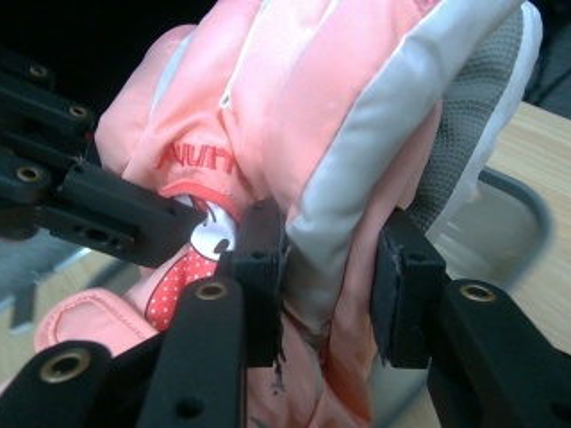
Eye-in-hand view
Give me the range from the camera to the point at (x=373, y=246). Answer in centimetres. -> 8.7 centimeters from the camera.
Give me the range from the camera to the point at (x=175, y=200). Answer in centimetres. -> 9.9 centimeters from the camera.
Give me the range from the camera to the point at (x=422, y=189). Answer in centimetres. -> 12.1 centimeters from the camera.
